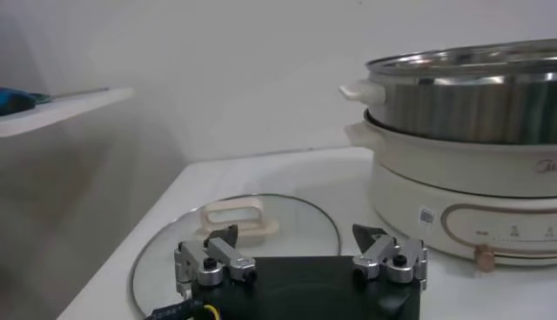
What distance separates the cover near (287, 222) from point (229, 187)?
19.2 centimeters
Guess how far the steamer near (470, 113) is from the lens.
26.1 centimeters
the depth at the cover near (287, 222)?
44.1 centimeters
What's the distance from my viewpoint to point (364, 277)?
15.4 centimeters
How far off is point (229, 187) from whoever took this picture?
58.8 centimeters
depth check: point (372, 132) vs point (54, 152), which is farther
Point (54, 152)
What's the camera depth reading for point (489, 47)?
45.4 centimeters
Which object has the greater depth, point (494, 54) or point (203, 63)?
Point (203, 63)
